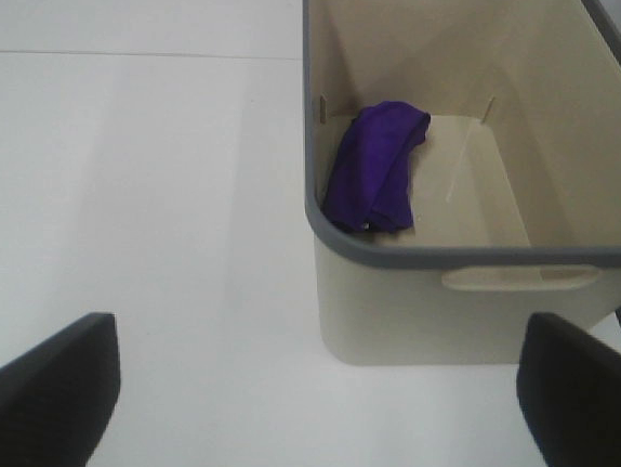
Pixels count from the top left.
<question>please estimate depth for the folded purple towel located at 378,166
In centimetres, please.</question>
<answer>53.7</answer>
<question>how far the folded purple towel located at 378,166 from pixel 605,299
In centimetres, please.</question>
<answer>24.8</answer>
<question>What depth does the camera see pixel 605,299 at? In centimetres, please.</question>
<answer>35.1</answer>
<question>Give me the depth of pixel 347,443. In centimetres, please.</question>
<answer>43.4</answer>
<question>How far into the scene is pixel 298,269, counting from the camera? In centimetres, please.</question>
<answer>52.6</answer>
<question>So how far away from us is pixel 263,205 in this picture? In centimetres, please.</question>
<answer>56.8</answer>
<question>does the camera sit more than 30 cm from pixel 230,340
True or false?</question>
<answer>true</answer>
